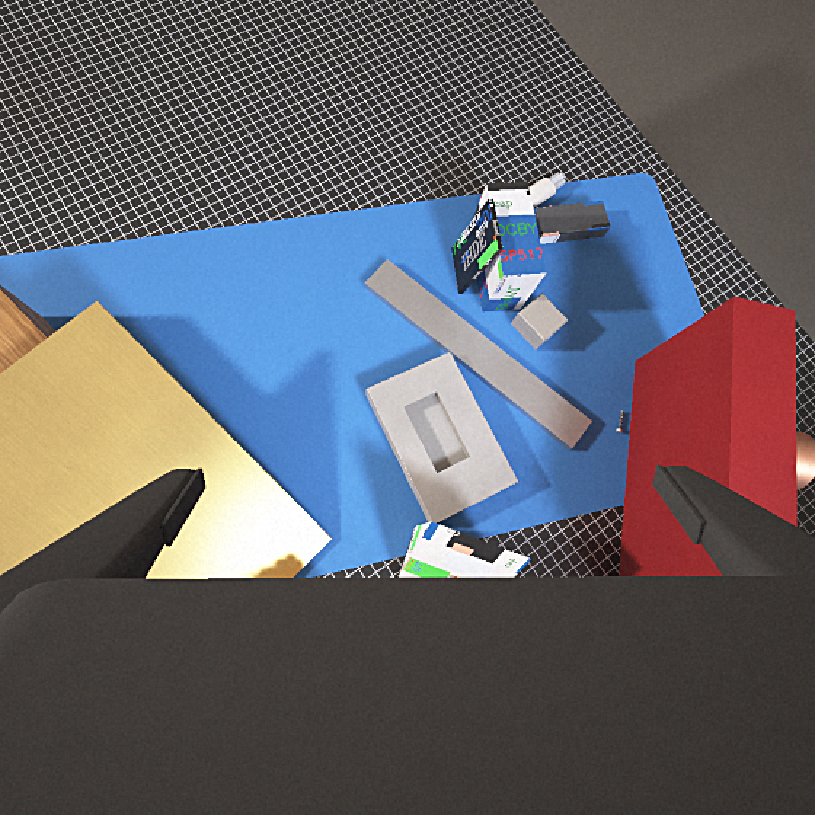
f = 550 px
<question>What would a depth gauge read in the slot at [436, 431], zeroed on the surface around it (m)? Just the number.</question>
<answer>0.01</answer>
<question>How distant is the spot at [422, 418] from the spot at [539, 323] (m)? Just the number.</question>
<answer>0.13</answer>
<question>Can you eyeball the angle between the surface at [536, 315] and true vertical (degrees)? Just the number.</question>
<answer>90</answer>
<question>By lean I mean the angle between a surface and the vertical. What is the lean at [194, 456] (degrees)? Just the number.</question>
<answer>68</answer>
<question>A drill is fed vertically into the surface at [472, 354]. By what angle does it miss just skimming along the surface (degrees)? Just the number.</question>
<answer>90</answer>
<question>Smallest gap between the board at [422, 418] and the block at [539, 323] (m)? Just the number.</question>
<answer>0.07</answer>
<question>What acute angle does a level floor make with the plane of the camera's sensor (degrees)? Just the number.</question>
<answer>16</answer>
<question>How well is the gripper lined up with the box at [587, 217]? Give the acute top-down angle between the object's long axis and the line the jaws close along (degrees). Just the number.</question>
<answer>10</answer>
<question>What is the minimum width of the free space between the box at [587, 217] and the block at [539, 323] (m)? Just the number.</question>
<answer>0.06</answer>
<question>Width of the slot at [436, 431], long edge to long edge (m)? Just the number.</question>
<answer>0.03</answer>
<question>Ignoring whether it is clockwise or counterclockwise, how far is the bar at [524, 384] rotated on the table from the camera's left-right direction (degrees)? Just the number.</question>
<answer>39</answer>
